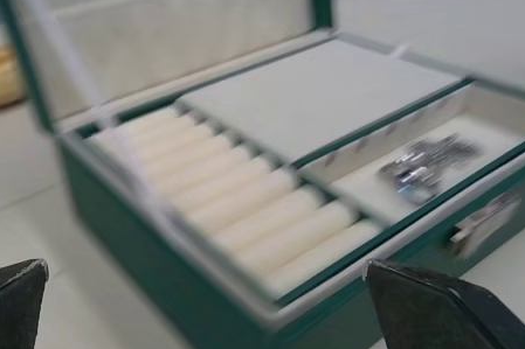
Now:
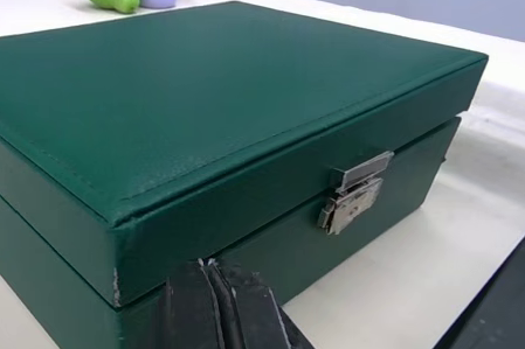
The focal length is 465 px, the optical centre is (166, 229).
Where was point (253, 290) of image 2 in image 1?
on the gripper
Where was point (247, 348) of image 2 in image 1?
on the gripper
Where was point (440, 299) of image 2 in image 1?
out of view
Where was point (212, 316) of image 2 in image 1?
on the gripper
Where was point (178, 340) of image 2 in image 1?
on the gripper
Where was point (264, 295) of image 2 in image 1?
on the gripper
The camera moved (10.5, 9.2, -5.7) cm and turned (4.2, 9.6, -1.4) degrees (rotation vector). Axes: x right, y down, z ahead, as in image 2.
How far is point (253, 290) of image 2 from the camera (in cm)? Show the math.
Same point in image 1: it moves with the camera, so can't triangulate
Estimated depth ≈ 7.5 cm
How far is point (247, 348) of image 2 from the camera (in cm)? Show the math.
Same point in image 1: it moves with the camera, so can't triangulate
Estimated depth ≈ 6.4 cm
